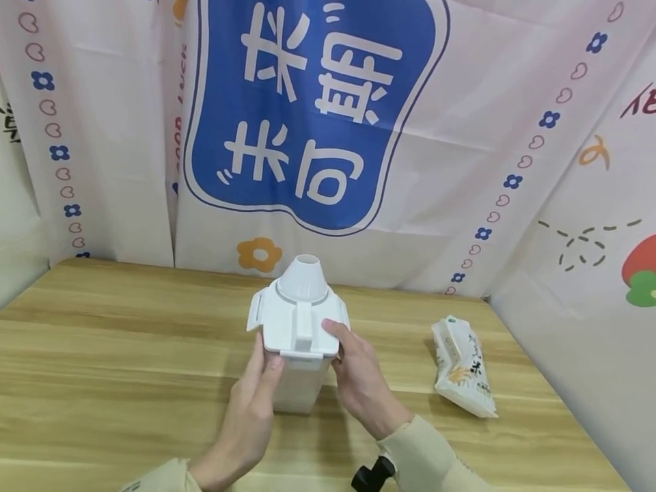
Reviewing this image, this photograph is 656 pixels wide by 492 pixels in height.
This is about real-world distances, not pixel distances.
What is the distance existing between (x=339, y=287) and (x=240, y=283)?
24.3 cm

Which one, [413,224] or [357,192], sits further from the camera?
[413,224]

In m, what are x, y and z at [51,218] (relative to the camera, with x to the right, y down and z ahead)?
(-0.556, -0.062, 0.623)

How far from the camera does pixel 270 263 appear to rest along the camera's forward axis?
29.38 inches

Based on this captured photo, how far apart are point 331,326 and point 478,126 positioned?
52.3 cm

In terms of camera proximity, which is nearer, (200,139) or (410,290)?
(200,139)

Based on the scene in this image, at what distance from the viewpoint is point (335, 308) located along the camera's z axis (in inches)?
18.62

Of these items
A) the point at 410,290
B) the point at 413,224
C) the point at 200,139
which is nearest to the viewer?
the point at 200,139

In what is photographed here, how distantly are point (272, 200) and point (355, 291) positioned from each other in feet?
1.081

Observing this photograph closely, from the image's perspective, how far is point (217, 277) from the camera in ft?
2.389

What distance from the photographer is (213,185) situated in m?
0.619

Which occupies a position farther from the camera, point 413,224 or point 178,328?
point 413,224

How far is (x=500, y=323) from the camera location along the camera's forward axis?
0.780m

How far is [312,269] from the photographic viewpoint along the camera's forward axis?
18.77 inches

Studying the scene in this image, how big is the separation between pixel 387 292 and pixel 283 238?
0.312 metres

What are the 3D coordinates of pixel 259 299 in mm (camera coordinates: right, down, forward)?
(-99, 87, 473)

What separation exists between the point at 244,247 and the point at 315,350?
38.6 cm

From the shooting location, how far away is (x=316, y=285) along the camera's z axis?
481 mm

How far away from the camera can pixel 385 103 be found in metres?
0.589

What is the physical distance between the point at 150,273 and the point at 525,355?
81.4 centimetres

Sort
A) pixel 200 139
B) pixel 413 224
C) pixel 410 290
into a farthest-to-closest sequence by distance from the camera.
pixel 410 290 > pixel 413 224 > pixel 200 139

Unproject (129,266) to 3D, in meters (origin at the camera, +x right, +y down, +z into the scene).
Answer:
(-0.446, 0.050, 0.709)

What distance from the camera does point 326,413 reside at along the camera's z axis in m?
0.496
